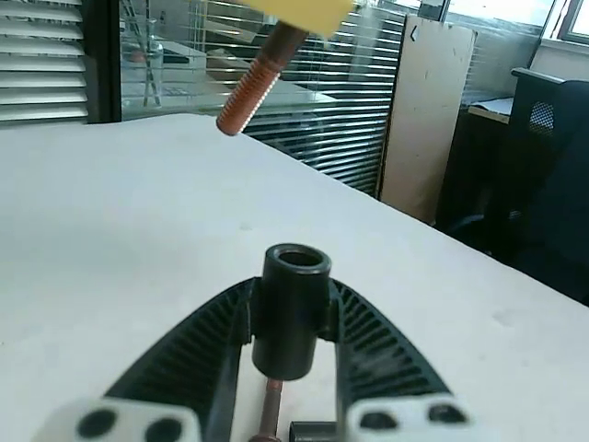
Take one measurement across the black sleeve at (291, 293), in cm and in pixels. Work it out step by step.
True span ≈ 4.4 cm
Edges: (288, 381), (294, 244)
Apparent span = √((294 - 288)² + (381 - 244)²) = 137 px
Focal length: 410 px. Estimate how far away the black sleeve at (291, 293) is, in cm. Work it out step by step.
Distance = focal length · true span / apparent span = 410 · 4.4 / 137 = 13.2 cm
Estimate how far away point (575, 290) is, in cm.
52.1
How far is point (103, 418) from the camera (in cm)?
7.3
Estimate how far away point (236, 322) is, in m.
0.11
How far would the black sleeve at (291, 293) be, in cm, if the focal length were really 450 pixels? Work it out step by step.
Distance = focal length · true span / apparent span = 450 · 4.4 / 137 = 14.5 cm
